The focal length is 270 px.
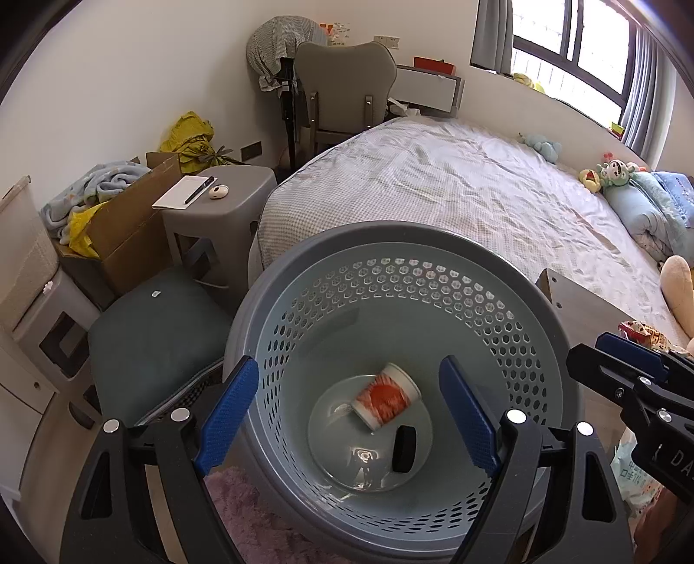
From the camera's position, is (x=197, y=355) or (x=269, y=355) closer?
(x=269, y=355)

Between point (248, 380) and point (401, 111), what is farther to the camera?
point (401, 111)

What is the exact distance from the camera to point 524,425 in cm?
6.2

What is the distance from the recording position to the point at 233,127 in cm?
109.7

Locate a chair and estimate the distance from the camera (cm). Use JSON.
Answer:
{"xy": [347, 87], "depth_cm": 91.3}

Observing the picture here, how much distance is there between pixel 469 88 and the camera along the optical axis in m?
1.122

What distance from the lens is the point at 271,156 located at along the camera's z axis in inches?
58.59

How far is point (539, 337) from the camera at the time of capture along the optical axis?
195mm

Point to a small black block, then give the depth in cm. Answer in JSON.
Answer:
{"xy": [404, 449], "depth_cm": 31.9}

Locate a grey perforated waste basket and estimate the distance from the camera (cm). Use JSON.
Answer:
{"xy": [391, 243], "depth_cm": 24.1}

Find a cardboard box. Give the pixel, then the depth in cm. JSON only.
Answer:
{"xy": [130, 226], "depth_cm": 57.9}

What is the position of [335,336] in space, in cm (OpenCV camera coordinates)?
(-1.5, 4.6, 30.3)

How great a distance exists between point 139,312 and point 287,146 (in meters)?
1.332

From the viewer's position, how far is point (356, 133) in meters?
1.100

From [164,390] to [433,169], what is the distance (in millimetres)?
807

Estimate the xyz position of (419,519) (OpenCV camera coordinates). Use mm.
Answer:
(55, 172, 147)

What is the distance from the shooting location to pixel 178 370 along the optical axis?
1.421 feet

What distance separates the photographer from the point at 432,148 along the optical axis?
745 millimetres

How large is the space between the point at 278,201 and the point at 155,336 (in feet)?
1.284

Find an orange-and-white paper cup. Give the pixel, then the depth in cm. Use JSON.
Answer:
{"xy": [385, 397], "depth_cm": 32.5}

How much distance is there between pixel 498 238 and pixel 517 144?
3.783 ft

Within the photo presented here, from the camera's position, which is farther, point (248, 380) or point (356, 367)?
point (356, 367)

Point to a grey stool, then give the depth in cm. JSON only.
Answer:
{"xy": [226, 204], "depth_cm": 56.9}
